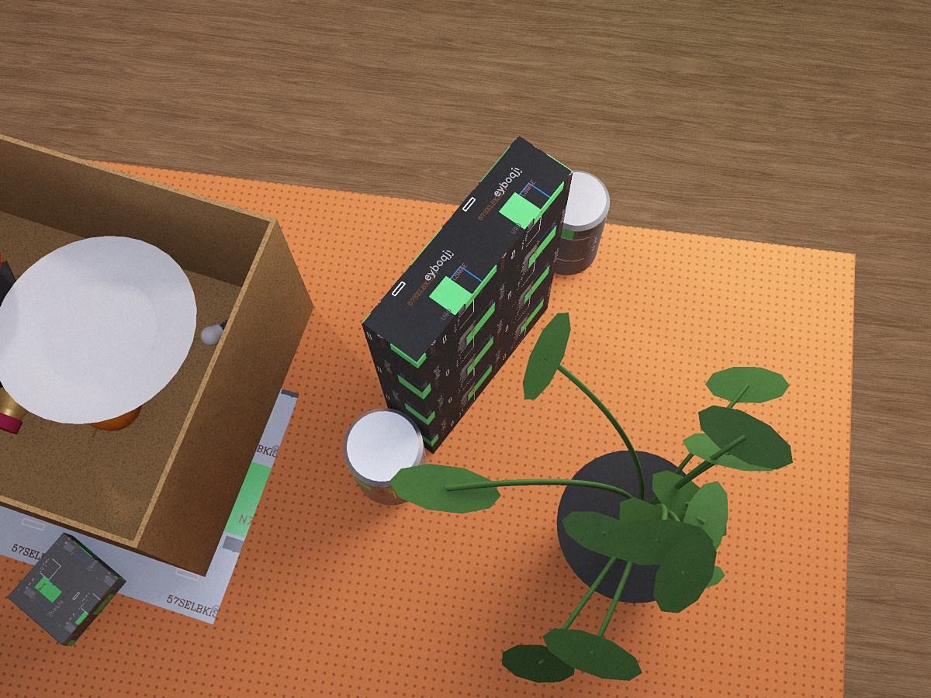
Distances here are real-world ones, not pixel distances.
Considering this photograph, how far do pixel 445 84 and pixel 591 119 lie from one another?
12.24 inches

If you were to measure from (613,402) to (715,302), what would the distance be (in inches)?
6.26

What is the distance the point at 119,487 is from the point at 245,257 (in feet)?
0.88

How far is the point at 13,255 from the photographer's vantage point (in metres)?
1.14

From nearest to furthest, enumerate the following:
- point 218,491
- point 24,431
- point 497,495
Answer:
point 497,495
point 218,491
point 24,431

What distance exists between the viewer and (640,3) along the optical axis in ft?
7.28

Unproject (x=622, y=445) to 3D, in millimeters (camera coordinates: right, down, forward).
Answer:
(161, 99, 1068)

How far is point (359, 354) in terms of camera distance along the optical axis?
3.612 feet

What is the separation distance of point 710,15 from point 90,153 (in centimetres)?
132.1

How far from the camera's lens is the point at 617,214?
2.07 metres

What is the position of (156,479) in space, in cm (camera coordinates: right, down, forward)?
(-31.4, 13.3, 105.8)

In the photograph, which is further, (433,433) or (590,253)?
(590,253)

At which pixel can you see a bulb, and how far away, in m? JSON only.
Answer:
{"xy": [212, 333], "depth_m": 1.085}

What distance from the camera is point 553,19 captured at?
7.244 feet

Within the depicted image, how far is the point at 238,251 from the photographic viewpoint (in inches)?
39.88

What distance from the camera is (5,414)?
103.0 centimetres

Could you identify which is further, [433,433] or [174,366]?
[433,433]

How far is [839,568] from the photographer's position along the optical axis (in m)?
1.03
